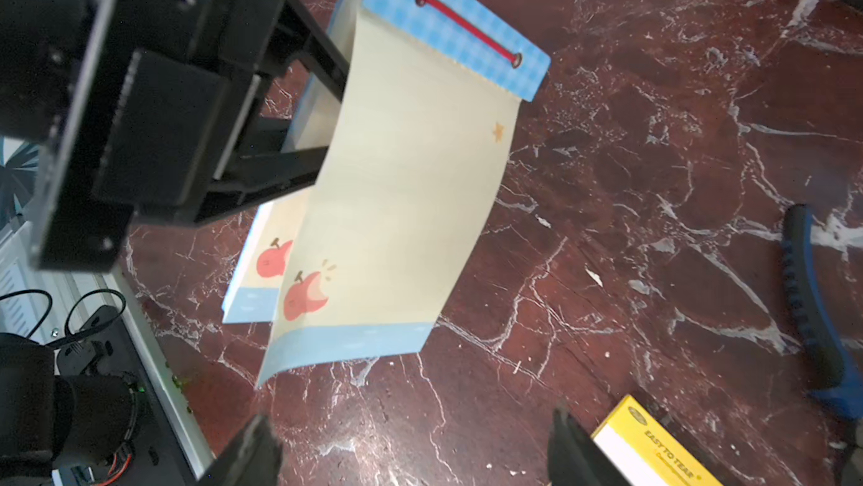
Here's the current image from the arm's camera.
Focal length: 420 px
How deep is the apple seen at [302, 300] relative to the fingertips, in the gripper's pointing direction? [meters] 0.073 m
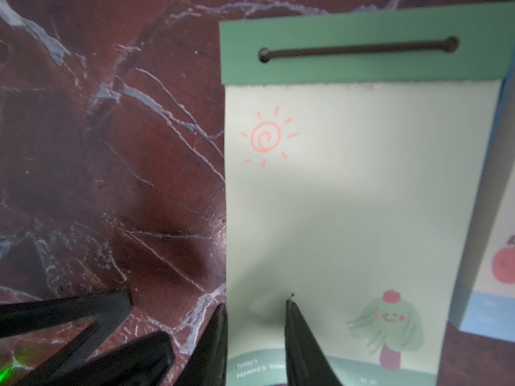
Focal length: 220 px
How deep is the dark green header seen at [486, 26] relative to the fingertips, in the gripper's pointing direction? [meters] 0.018 m
